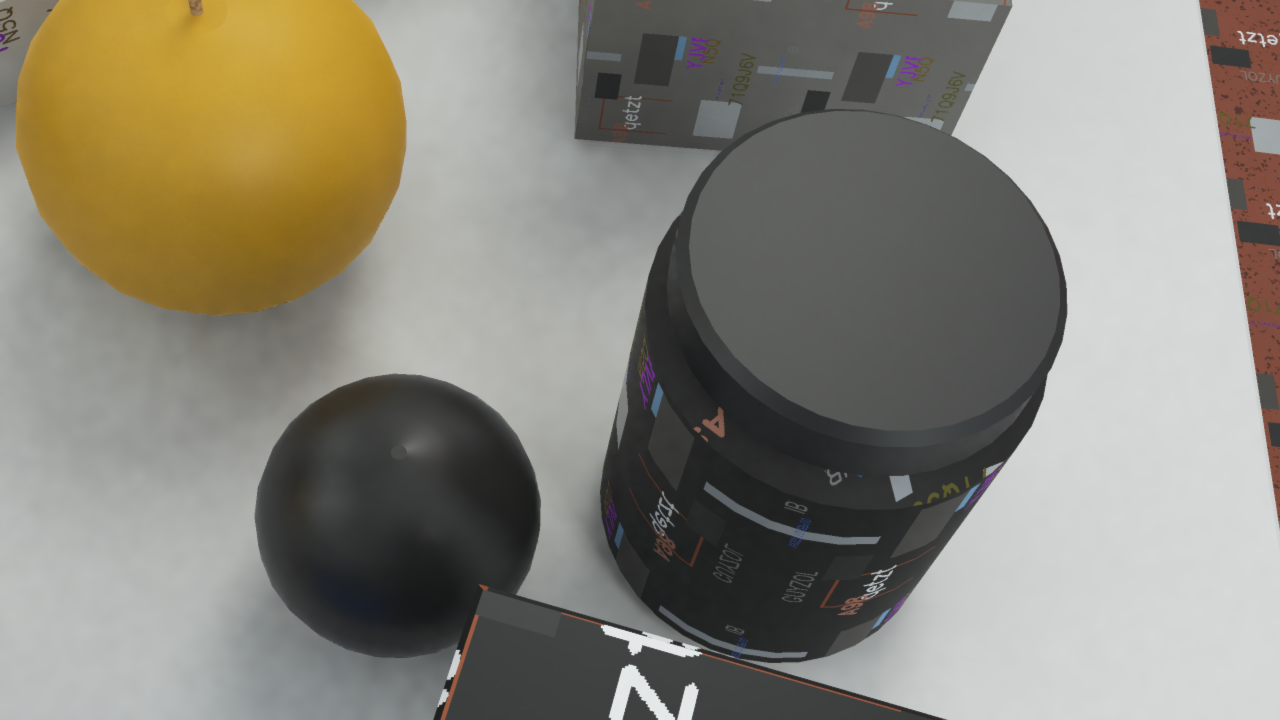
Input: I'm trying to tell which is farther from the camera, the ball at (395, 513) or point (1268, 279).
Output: point (1268, 279)
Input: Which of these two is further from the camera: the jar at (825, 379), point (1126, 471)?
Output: point (1126, 471)
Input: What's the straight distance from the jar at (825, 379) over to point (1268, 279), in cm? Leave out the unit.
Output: 108.7
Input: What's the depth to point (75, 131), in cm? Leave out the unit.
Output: 32.1
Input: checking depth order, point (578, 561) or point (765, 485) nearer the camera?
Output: point (765, 485)
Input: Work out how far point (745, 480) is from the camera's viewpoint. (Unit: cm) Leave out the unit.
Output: 28.0
